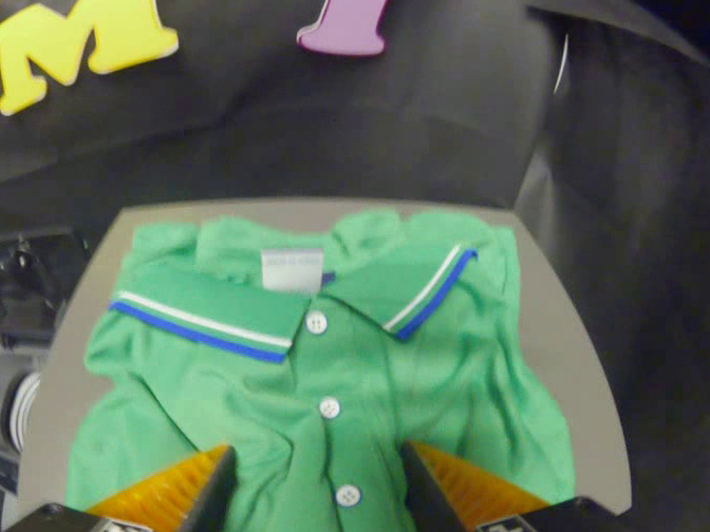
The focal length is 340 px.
(1) At which pixel can you see the green polo shirt, and how far away, in centimetres?
Solution: (322, 392), 13.3cm
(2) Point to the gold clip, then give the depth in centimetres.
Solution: I don't see the gold clip anywhere in the frame.
